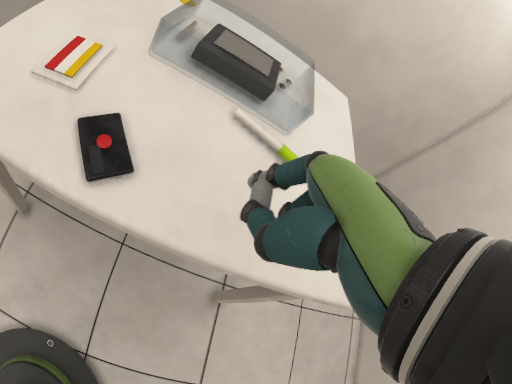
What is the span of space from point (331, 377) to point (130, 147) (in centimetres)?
162.7

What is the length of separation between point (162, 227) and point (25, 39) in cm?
52.3

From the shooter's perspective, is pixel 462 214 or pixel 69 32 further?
pixel 462 214

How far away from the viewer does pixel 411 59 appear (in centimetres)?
115.1

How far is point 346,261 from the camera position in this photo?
82mm

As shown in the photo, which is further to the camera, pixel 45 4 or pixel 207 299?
pixel 207 299

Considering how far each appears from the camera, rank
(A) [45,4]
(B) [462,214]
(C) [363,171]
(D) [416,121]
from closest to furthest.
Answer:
1. (C) [363,171]
2. (A) [45,4]
3. (B) [462,214]
4. (D) [416,121]

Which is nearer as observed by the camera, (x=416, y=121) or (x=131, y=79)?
(x=131, y=79)

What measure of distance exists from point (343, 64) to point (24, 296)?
77.75 inches

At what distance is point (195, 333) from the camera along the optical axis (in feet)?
3.108

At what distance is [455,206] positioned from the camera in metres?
1.272

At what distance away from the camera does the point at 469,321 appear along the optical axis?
3.5 cm

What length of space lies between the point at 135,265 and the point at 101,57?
2.672 feet

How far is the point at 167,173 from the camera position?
39.9cm

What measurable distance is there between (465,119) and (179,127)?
1.950 m

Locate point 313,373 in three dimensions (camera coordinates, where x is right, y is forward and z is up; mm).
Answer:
(333, 1158, -1052)

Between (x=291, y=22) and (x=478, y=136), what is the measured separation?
1.489m

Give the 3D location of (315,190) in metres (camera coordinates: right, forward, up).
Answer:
(0.029, 0.118, 0.001)

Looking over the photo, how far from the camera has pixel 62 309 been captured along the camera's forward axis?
683 millimetres

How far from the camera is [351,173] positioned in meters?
0.109

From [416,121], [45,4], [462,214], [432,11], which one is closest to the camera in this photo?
[45,4]

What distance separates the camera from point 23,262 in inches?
25.61

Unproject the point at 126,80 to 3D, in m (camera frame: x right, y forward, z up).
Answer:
(-0.257, 0.417, 0.221)
